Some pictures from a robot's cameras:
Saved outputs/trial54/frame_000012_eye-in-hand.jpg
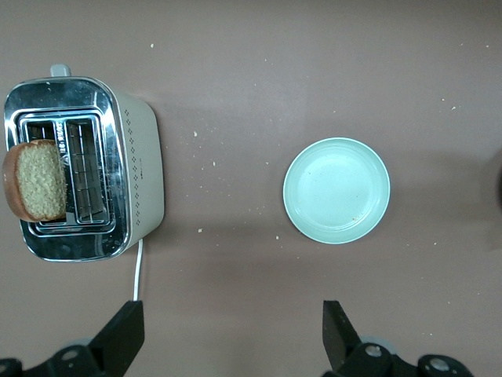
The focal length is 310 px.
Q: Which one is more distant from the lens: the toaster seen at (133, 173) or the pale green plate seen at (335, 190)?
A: the pale green plate
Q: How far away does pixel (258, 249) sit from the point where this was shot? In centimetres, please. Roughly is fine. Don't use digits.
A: fifty-nine centimetres
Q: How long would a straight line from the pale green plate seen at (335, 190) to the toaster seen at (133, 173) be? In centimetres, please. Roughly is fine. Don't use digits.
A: thirty-five centimetres
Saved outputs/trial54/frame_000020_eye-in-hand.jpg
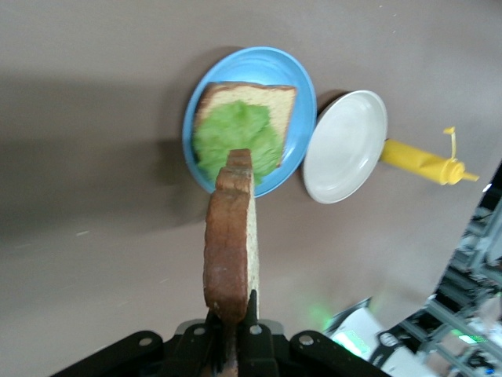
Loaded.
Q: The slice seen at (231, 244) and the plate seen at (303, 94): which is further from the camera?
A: the plate
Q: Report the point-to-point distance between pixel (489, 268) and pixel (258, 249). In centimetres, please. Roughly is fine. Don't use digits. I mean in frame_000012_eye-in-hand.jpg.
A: forty-six centimetres
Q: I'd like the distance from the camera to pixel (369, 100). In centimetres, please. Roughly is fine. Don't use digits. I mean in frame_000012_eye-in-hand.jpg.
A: fifty-six centimetres
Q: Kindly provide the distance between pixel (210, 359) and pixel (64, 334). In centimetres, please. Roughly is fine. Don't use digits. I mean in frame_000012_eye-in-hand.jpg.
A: thirty-one centimetres
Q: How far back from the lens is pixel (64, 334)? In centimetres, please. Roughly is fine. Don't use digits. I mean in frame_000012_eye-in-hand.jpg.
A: sixty-two centimetres
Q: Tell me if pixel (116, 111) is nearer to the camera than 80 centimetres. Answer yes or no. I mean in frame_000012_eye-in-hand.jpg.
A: yes
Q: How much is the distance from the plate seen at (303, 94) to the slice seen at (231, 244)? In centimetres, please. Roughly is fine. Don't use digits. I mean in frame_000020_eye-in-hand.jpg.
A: thirty-four centimetres
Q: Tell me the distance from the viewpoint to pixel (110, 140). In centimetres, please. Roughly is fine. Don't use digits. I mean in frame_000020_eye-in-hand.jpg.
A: thirty-two centimetres
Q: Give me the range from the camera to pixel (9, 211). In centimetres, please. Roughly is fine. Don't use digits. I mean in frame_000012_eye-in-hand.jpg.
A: fifty-nine centimetres
